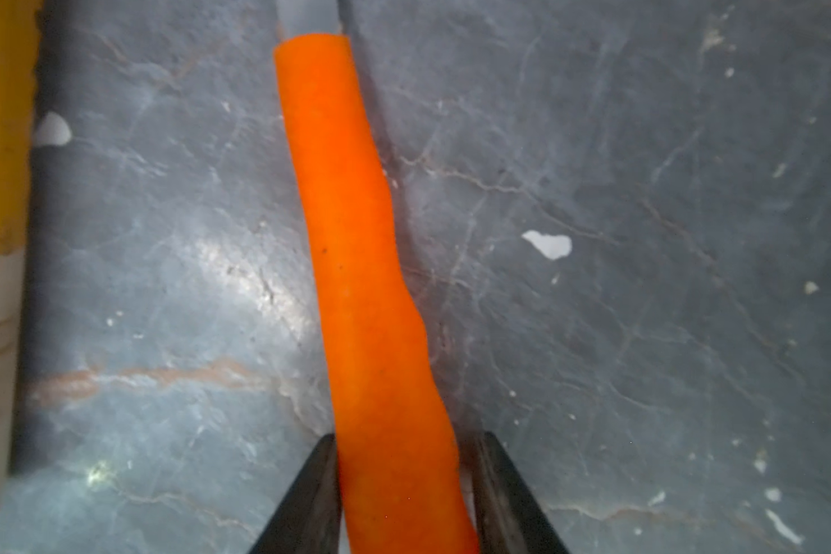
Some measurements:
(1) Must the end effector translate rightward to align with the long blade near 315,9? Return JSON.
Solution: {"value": false}
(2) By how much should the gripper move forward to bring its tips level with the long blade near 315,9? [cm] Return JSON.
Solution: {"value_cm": 3}
